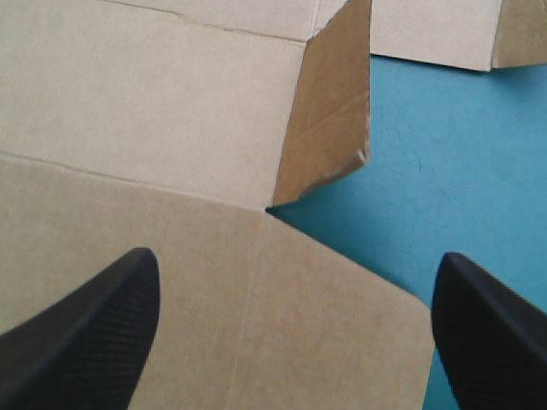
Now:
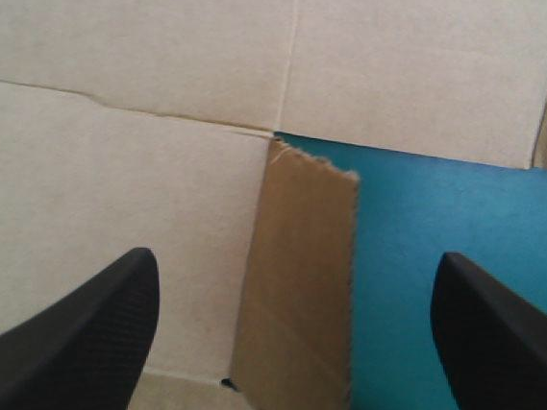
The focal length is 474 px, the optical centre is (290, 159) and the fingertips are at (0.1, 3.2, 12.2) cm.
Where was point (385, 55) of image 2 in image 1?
out of view
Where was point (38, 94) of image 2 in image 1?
[143, 12]
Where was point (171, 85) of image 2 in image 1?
[237, 9]
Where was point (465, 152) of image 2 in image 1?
[443, 58]
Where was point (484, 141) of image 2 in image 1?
[457, 50]
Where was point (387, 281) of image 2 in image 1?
[390, 160]
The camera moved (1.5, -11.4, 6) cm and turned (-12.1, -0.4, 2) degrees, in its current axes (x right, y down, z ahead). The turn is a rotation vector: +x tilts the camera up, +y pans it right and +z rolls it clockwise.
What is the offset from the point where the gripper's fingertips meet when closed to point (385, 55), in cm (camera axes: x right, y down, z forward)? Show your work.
Match in image 1: out of view, so can't triangulate
Estimated depth ~ 19.0 cm
Right of the camera = (x - centre x) * depth / focal length = (385 - 290) * 19.0 / 474 = 3.8 cm
Down from the camera = (y - centre y) * depth / focal length = (55 - 159) * 19.0 / 474 = -4.2 cm
From the fingertips = (right, down, depth) - fingertips = (3.8, -4.2, 19.0) - (0.1, 3.2, 12.2) = (3.7, -7.4, 6.8) cm
If I closed now, would that point be between the fingertips? no
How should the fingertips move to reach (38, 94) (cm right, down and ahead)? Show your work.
Match in image 1: (143, 12)
Lens distortion: small
With the camera's turn undone = (143, 12) rotated by (12.1, 0.4, -2) degrees = (126, -101)
Shift in y = -101 - 94 = -195 px
Pixels from centre = -101 - 159 = -260 px
Depth = (focal length * move down - pixels from centre * move ahead) / shift = (474 * (-11.4) - (-260) * 6) / (-195) = (-5403.6 - (-1560)) / (-195) = -3843.6 / (-195) = 19.7 cm
Right of the camera = (x - centre x) * depth / focal length = (38 - 290) * 19.7 / 474 = -10.5 cm
Down from the camera = (y - centre y) * depth / focal length = (94 - 159) * 19.7 / 474 = -2.7 cm
From the fingertips = (right, down, depth) - fingertips = (-10.5, -2.7, 19.7) - (0.1, 3.2, 12.2) = (-10.6, -5.9, 7.5) cm
If I closed now, would that point be between the fingertips? no
